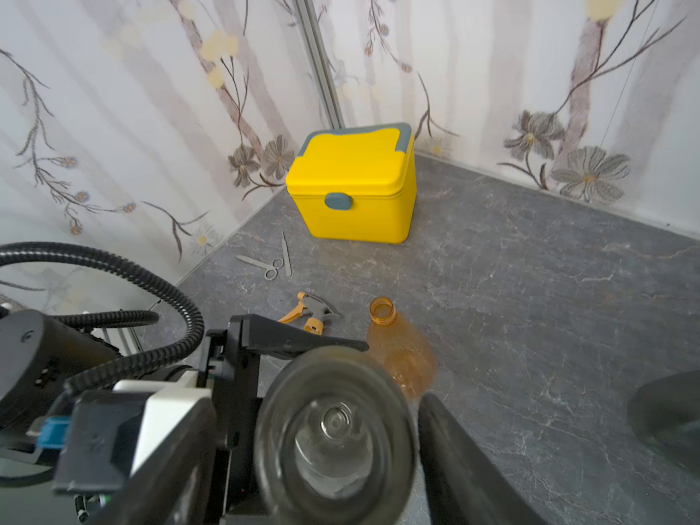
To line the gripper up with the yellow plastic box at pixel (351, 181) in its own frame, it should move 64 millimetres right and 62 millimetres down.
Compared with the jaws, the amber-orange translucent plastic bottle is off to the right.
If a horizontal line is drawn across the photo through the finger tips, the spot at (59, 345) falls above it.
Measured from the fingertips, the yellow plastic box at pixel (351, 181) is 449 millimetres away.
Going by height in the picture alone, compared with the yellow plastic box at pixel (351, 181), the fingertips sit lower.
